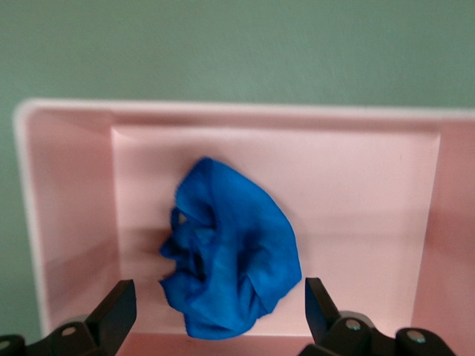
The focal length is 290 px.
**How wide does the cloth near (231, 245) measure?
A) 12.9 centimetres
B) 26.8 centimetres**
A)

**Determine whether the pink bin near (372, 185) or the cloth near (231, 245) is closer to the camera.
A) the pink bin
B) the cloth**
B)

